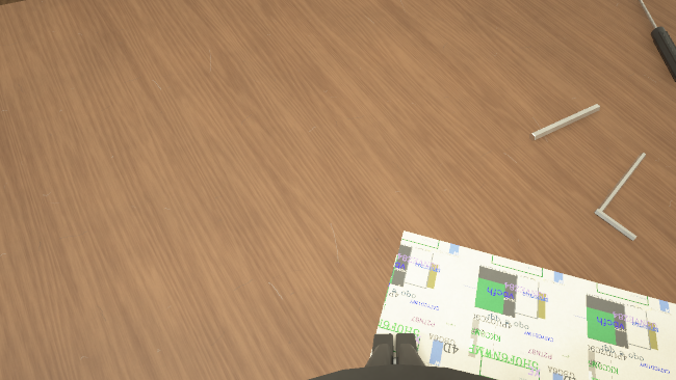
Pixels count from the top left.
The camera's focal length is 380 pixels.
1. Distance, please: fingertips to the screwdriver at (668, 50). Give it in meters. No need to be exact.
Around 0.37 meters, I'd say.
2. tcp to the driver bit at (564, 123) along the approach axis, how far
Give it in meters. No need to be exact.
0.13 meters more.
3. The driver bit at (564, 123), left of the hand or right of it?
right
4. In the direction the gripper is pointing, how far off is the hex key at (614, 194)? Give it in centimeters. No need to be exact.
Around 10 centimeters forward.
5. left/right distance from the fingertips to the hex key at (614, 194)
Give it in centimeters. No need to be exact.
Should be 15 centimeters to the right.
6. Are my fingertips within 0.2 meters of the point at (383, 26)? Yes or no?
No.
